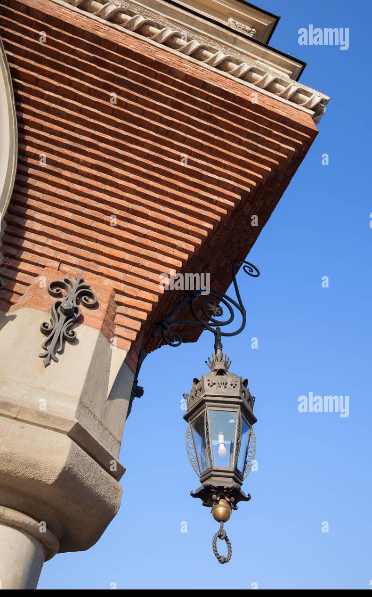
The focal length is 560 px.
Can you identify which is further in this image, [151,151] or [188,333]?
[188,333]

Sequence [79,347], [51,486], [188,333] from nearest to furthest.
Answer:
1. [51,486]
2. [79,347]
3. [188,333]

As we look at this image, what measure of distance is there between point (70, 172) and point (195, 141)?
3.38 feet

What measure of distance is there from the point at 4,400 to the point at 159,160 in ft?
7.34

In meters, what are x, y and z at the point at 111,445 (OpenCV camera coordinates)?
(-0.45, 0.89, 3.39)

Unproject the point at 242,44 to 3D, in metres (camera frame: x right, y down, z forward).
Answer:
(0.55, -2.49, 5.52)

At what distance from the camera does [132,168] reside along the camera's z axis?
168 inches

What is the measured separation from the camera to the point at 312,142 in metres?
4.84

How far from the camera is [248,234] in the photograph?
5.20 m

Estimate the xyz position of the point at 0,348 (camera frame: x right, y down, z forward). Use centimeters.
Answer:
(-109, 30, 328)

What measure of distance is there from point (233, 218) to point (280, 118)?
0.90 metres

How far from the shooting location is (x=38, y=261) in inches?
147

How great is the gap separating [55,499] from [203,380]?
3.80 feet

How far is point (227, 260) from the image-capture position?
5321 millimetres

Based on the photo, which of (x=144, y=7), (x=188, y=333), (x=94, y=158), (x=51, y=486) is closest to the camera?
(x=51, y=486)

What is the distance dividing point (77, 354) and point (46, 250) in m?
0.82

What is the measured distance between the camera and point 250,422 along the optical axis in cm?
356

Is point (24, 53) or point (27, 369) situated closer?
point (27, 369)

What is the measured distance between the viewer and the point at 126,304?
3837 mm

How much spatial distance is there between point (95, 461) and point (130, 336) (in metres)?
0.91

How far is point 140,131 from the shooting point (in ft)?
14.3

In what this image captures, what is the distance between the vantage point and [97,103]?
14.2 feet

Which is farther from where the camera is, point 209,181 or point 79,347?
point 209,181
